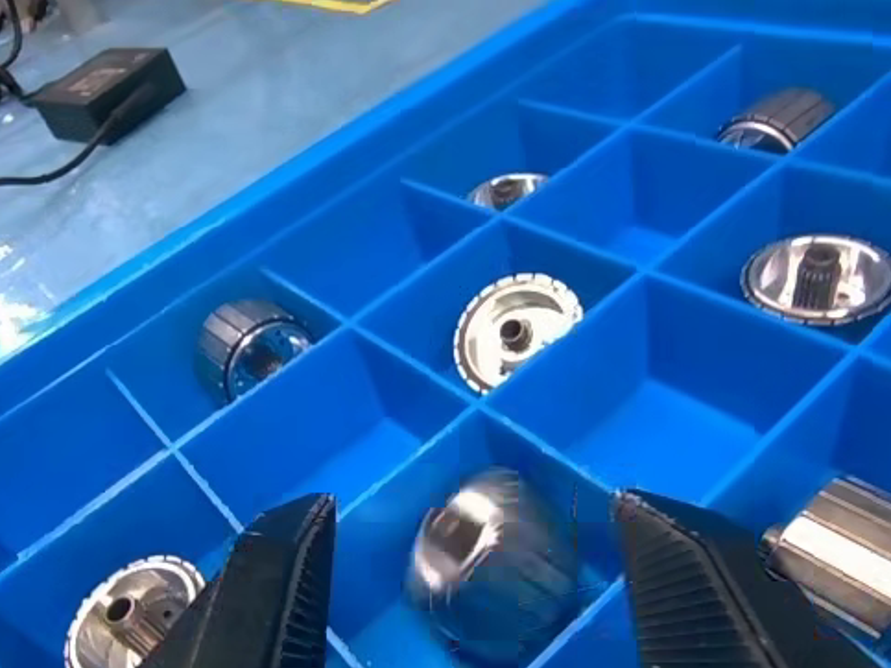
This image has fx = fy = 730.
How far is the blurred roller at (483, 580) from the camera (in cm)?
14.8
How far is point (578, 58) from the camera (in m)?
0.250
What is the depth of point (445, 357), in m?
0.216
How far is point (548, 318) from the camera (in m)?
0.192
